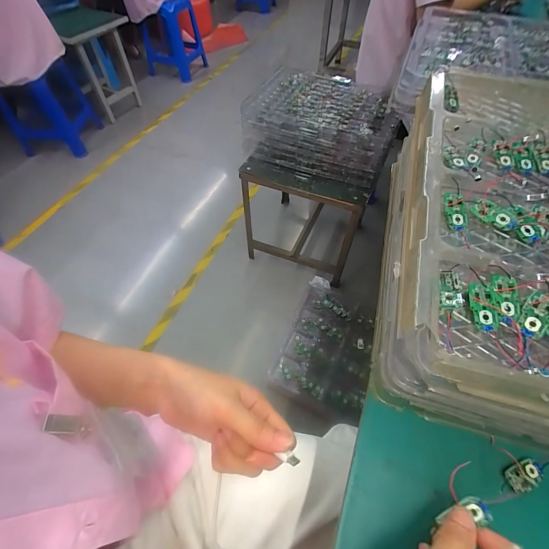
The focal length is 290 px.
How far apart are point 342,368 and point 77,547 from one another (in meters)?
0.85

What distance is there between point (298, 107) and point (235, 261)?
2.152 ft

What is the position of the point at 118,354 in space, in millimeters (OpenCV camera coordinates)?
(-156, 80, 295)

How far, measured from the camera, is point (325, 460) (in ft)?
1.32

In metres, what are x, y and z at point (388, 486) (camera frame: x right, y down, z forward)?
(0.098, 0.183, 0.254)

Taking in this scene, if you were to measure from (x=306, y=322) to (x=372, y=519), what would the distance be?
79.5 centimetres

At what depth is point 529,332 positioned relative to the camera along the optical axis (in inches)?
8.78

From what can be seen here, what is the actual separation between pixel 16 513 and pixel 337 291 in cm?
103.2

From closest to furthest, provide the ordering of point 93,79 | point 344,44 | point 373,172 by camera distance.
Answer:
point 373,172
point 93,79
point 344,44

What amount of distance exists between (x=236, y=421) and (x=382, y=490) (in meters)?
0.14

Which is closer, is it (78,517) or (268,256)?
(78,517)

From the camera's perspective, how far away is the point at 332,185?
2.931 feet

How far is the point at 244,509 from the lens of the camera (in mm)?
365

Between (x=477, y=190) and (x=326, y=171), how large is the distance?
621 millimetres

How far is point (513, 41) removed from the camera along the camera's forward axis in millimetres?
620

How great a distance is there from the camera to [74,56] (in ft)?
5.51

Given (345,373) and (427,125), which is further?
(345,373)

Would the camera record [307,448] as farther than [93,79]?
No

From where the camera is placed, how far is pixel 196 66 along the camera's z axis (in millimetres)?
2388

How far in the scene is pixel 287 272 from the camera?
1220 mm

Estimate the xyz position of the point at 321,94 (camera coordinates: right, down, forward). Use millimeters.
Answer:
(143, -543, 890)

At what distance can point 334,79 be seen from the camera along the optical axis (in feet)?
3.03

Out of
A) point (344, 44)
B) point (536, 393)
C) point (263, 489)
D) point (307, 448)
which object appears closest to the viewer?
point (536, 393)
